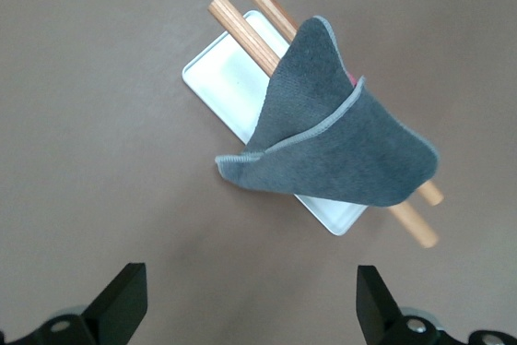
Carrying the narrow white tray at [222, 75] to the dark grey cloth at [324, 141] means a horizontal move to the right in the frame.
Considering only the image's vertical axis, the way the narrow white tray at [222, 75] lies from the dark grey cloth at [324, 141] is up.
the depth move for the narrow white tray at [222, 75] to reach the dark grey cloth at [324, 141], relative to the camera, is closer
